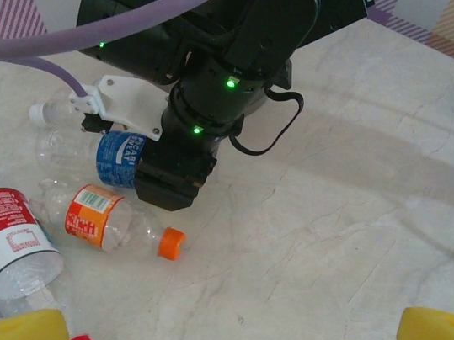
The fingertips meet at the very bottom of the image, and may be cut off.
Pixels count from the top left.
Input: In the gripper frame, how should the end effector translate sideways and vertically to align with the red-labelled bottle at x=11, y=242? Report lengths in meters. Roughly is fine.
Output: Go 0.19 meters left and 0.09 meters down.
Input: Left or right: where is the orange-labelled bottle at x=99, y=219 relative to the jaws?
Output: Left, as far as I can tell.
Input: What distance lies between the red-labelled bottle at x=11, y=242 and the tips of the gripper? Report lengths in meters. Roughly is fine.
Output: That's about 0.28 meters.
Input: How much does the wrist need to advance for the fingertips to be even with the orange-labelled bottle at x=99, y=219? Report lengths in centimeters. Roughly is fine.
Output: 21 centimeters forward.
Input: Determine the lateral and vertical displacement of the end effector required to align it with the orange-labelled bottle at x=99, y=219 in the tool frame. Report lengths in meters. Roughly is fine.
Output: Go 0.12 meters left and 0.08 meters down.
